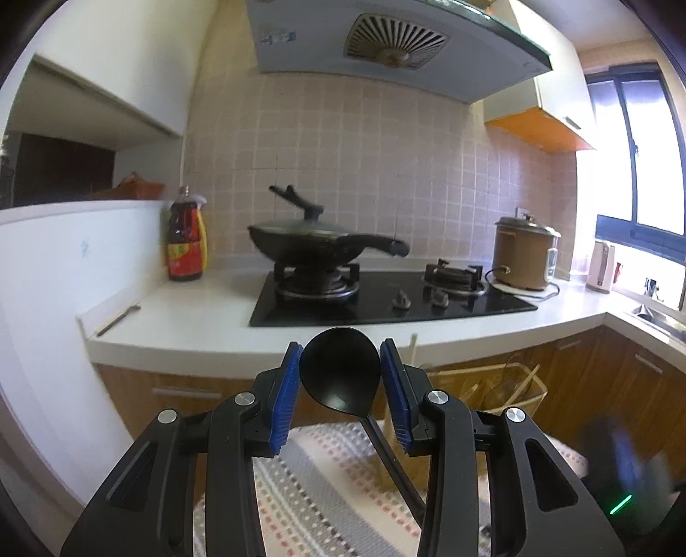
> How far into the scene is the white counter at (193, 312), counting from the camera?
497 millimetres.
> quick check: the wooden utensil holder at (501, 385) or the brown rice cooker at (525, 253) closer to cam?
The wooden utensil holder.
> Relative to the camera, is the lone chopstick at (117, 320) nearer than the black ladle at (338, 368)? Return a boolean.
False
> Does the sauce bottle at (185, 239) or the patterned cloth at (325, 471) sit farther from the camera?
The sauce bottle.
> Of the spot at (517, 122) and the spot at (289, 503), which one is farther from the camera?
The spot at (517, 122).
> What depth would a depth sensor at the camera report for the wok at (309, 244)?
539 millimetres.
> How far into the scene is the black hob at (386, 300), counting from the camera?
621 millimetres.
